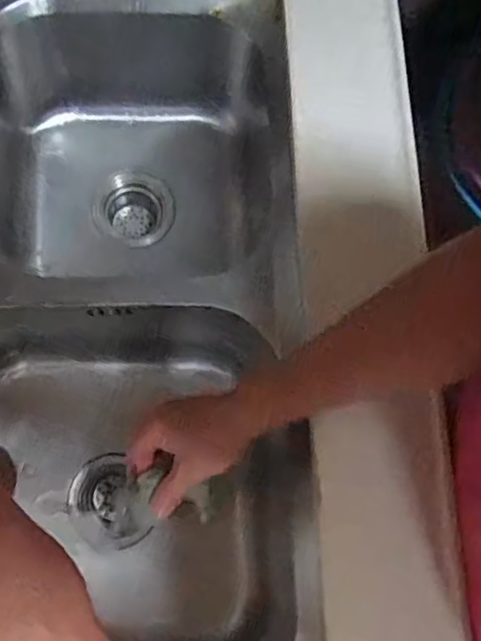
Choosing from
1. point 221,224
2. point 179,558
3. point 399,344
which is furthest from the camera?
point 221,224

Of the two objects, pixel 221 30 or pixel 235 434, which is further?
pixel 221 30

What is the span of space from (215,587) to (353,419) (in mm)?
314

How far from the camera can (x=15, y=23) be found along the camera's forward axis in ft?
2.22

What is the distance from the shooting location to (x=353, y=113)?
2.220 feet

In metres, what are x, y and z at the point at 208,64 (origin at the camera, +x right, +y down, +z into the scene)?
(-0.044, -0.328, 0.804)

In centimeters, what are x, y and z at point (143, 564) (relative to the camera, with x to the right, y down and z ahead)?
(-11.5, 28.9, 70.2)

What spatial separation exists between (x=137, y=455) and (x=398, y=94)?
0.45 meters

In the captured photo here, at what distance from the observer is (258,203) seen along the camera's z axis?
2.603ft

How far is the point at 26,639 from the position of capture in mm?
225

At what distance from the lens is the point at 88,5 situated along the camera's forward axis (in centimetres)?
71.4

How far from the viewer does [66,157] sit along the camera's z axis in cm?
85.1

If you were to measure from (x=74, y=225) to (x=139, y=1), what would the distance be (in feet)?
1.03

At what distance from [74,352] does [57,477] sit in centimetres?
16.1

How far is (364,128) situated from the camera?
671 millimetres

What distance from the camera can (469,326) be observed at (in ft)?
1.52

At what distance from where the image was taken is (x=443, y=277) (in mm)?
459

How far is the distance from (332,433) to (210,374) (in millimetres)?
268

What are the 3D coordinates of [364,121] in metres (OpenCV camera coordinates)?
(0.127, -0.207, 0.672)

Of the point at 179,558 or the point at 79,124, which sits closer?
the point at 179,558

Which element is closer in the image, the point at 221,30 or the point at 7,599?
the point at 7,599

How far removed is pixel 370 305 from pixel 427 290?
1.67 inches

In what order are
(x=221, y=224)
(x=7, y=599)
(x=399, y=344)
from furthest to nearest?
(x=221, y=224) → (x=399, y=344) → (x=7, y=599)
